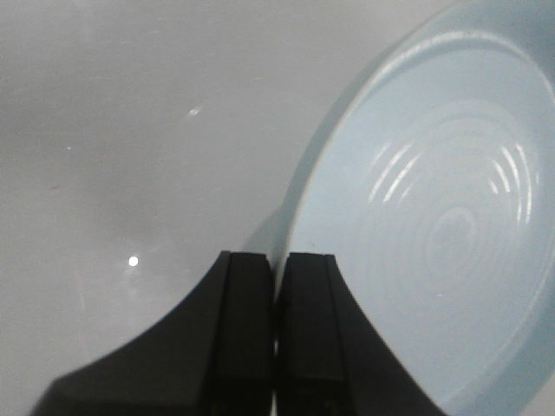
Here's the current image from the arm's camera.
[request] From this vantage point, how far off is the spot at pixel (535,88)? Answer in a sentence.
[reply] The spot at pixel (535,88) sits about 6.6 inches away.
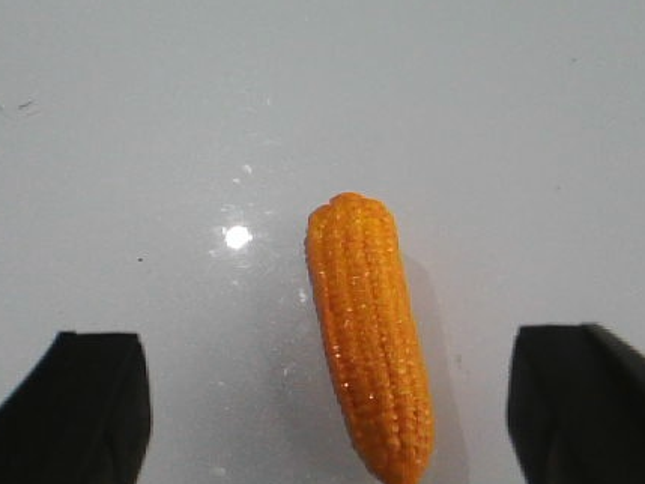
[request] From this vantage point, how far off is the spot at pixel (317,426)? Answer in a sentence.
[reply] The spot at pixel (317,426) sits about 14.0 inches away.
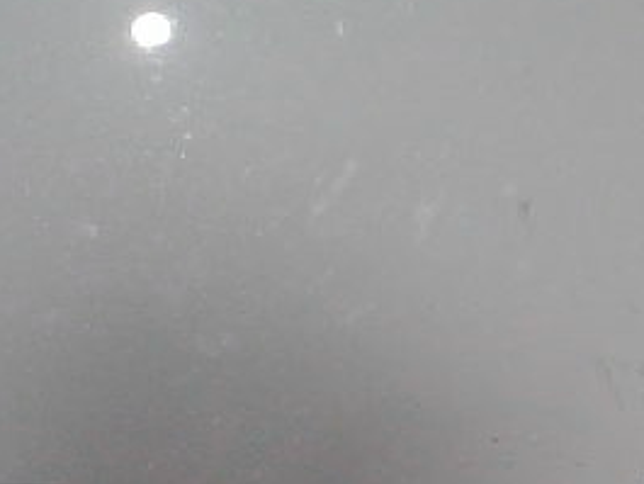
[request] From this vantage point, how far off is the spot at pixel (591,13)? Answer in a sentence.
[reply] The spot at pixel (591,13) sits about 15.9 inches away.
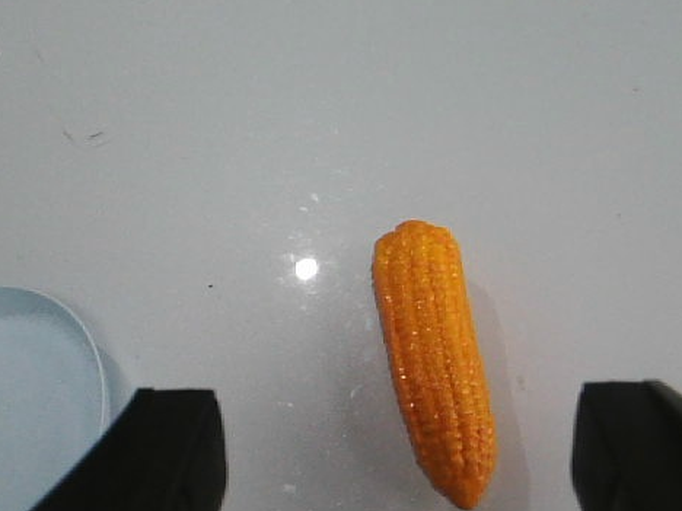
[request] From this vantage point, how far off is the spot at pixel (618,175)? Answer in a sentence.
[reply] The spot at pixel (618,175) sits about 15.1 inches away.
